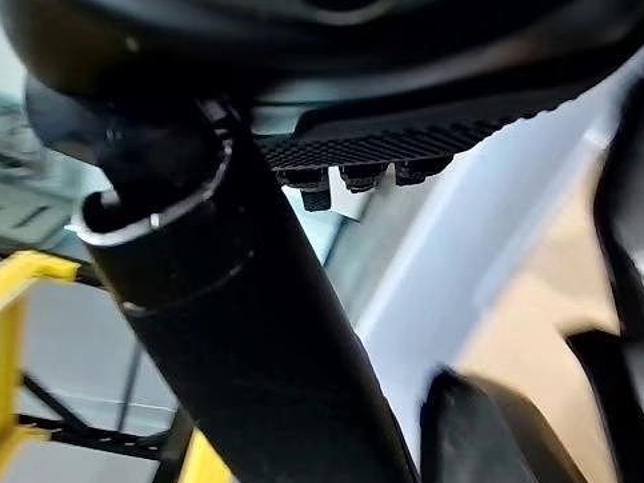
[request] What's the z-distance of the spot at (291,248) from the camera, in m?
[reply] 0.062 metres
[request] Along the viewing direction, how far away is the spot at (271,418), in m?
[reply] 0.069 metres
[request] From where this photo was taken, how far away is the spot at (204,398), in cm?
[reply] 6.6 centimetres
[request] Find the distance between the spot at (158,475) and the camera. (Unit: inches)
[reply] 21.9 inches
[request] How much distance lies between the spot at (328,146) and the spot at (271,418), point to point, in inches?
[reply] 1.9 inches
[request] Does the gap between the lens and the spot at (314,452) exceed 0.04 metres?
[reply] Yes
